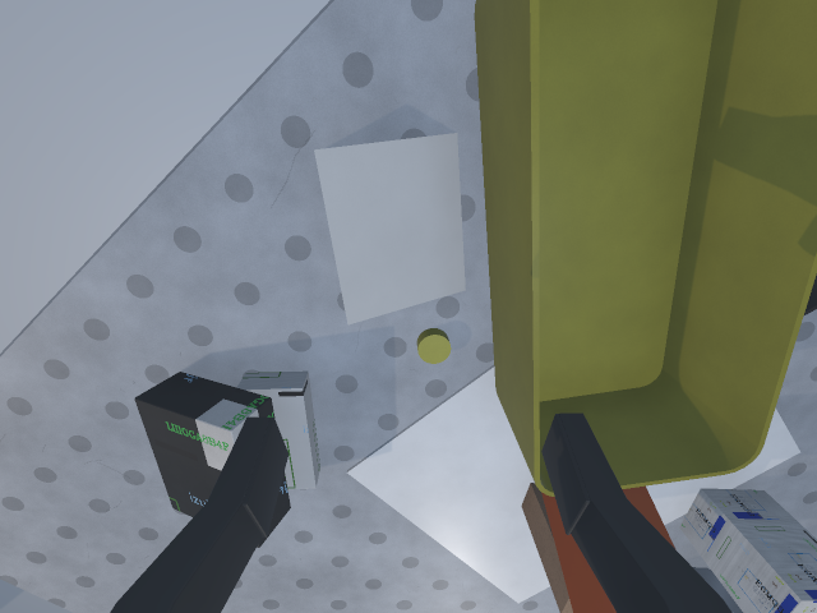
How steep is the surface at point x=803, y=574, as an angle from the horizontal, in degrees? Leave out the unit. 90
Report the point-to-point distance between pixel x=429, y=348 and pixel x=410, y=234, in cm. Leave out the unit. 8.7
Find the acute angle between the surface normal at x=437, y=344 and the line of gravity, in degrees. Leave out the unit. 1
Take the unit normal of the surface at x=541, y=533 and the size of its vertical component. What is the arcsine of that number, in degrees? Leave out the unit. 0
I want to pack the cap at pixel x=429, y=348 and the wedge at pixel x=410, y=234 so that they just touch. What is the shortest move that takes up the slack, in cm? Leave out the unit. 2.7
